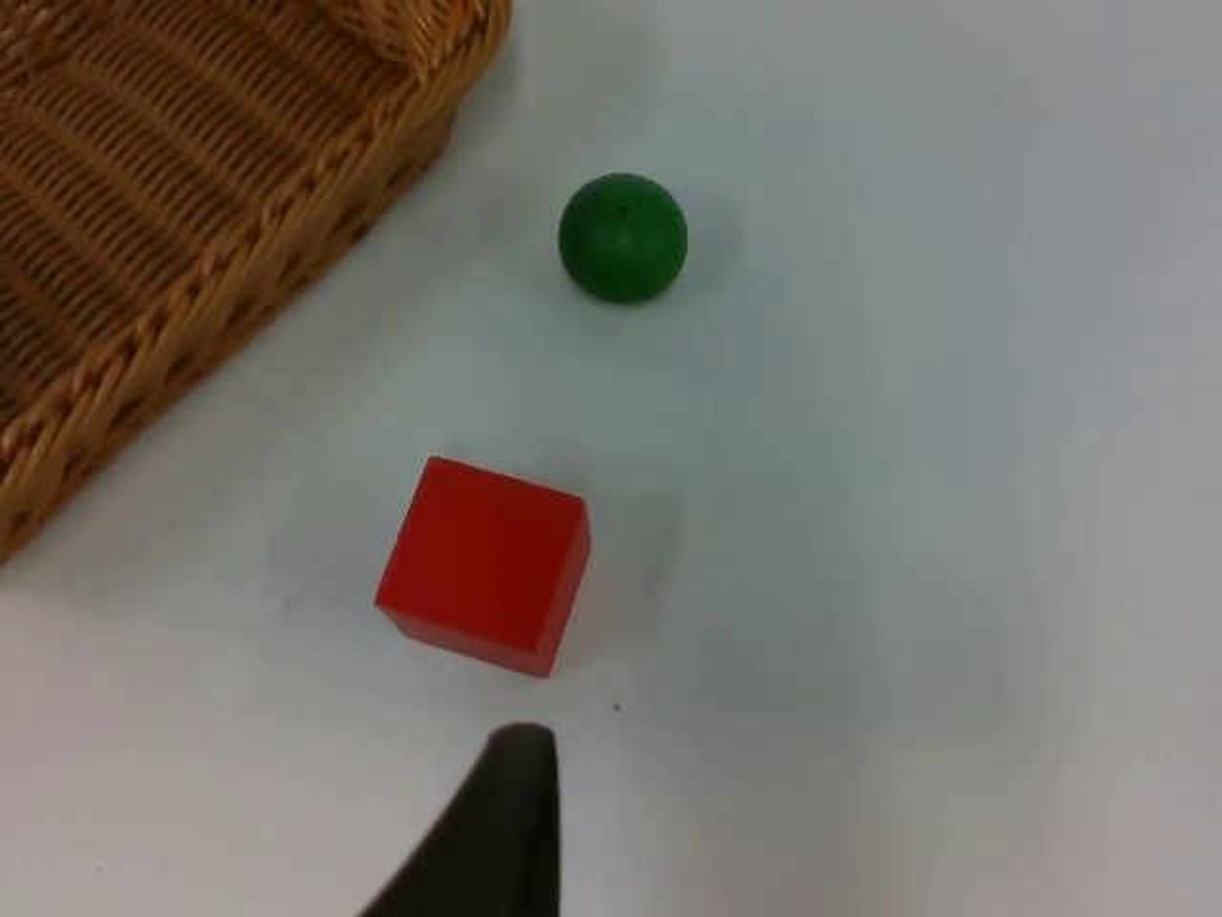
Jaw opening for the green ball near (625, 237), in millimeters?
I'd put it at 44 mm.
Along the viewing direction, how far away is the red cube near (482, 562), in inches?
It's about 13.2 in away.
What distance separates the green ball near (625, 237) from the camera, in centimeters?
The depth is 38.5 cm.
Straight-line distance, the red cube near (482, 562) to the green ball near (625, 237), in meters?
~0.123 m
